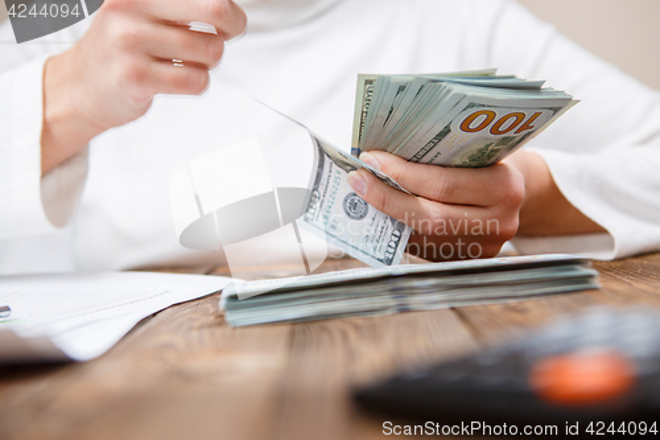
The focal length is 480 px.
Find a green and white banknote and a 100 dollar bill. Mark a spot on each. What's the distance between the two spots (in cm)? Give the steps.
Green and white banknote: at (403, 290), depth: about 17.2 cm
100 dollar bill: at (350, 214), depth: about 23.2 cm
Offset across the image: about 3.2 cm
Depth offset = 23.2 - 17.2 = 6.0 cm
Distance = sqrt(offset across the image^2 + depth offset^2) = sqrt(3.2^2 + 6.0^2) = 6.8 cm
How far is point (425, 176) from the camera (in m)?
0.22
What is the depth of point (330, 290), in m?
0.17
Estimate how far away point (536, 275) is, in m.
0.18
